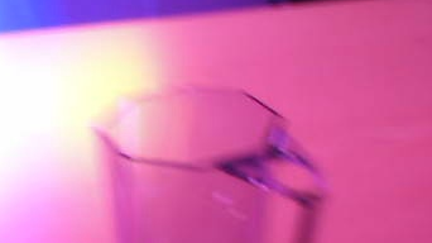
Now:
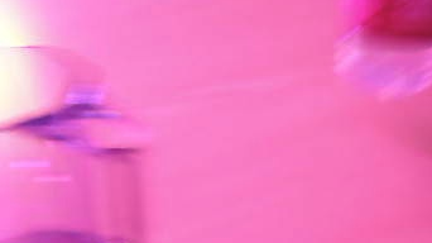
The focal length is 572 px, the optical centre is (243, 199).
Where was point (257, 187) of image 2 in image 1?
[397, 241]
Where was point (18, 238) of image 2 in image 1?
out of view
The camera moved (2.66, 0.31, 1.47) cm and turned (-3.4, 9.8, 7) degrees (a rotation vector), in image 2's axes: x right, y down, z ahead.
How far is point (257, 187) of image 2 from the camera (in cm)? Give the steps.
Match in image 1: (397, 241)
Lens distortion: small
Corrected for the turn = (397, 241) rotated by (3.4, -9.8, -7) degrees = (298, 194)
Disparity in x = 298 - 257 = 41 px
Pixels from centre = 298 - 243 = 55 px
Depth = (focal length · move right - pixels from centre · move ahead) / disparity = (572 · 2.66 - 55 · 1.47) / 41 = (1521.52 - 80.85) / 41 = 1440.67 / 41 = 35.1 cm
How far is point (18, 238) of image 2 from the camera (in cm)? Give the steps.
Match in image 1: out of view, so can't triangulate
Estimated depth ≈ 23.9 cm
